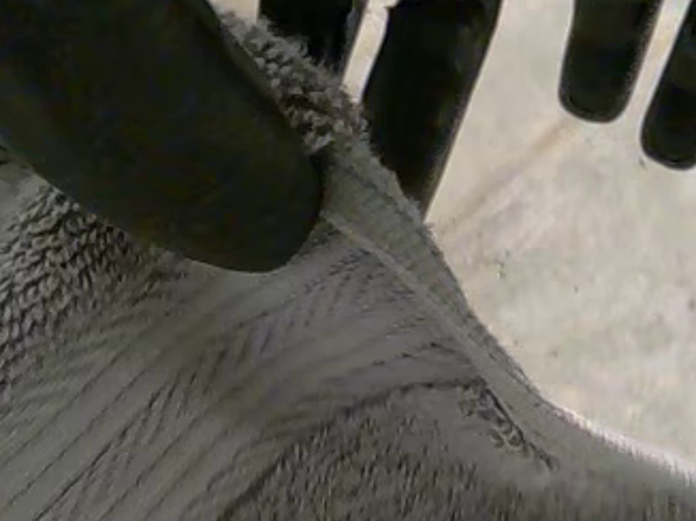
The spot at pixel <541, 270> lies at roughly 26 inches from the camera.
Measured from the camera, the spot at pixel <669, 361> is 24 inches away.
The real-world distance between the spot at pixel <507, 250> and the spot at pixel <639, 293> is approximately 4 inches.
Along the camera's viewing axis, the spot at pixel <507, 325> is 25 inches out.
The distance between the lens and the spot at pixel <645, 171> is 27 inches.
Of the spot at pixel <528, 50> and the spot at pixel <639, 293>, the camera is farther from the spot at pixel <528, 50>.
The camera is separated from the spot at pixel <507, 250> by 26 inches.
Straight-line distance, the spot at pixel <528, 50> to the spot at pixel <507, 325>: 10 inches.
